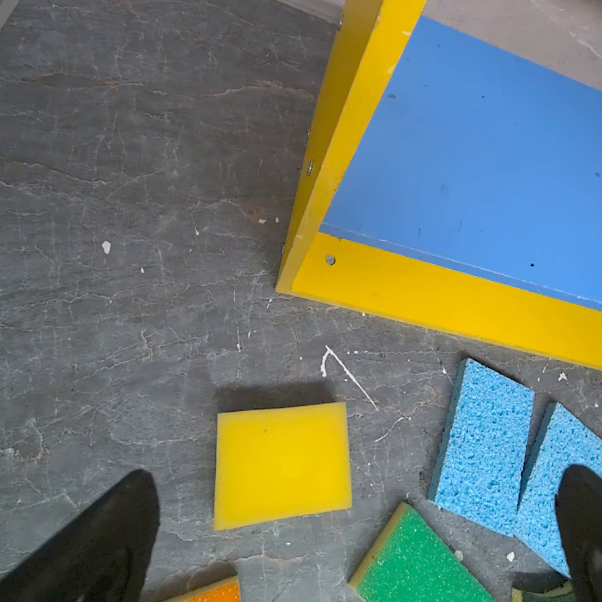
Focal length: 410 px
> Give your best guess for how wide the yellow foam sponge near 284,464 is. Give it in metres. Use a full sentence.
The true width of the yellow foam sponge near 284,464 is 0.097 metres.
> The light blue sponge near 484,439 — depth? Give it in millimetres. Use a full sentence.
Looking through the camera, the light blue sponge near 484,439 is about 371 millimetres away.
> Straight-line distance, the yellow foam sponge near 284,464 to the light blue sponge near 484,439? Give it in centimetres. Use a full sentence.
Between the yellow foam sponge near 284,464 and the light blue sponge near 484,439, the distance is 18.2 centimetres.
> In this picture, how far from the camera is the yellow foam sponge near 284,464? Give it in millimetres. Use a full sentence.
Looking through the camera, the yellow foam sponge near 284,464 is about 302 millimetres away.
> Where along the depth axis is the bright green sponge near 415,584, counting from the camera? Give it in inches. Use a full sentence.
The range from the camera to the bright green sponge near 415,584 is 12.2 inches.
